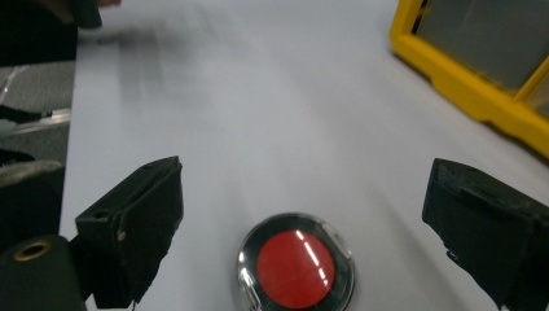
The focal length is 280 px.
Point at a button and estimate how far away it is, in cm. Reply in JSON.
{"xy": [297, 271], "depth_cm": 14.4}
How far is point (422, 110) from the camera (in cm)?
24.5
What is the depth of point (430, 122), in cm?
23.4
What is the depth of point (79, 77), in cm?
26.9
